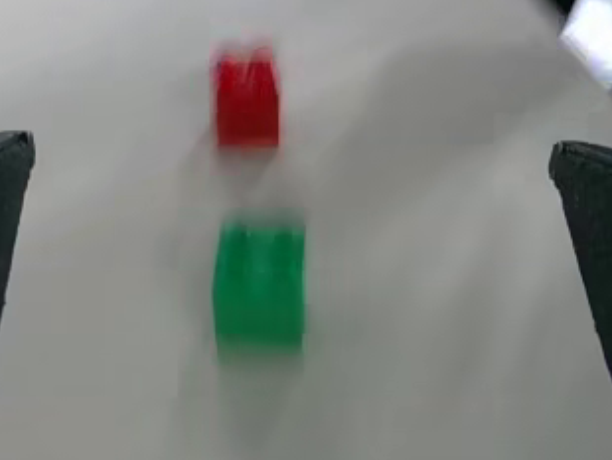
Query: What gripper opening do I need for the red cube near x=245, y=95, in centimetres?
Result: 2.9 cm or so.
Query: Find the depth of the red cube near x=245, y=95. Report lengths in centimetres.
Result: About 34.8 cm.
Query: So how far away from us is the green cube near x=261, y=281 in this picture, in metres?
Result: It's roughly 0.262 m from the lens.
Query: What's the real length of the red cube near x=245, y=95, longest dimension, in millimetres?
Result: Probably 46 mm.
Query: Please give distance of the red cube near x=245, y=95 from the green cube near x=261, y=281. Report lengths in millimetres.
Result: The distance is about 108 mm.
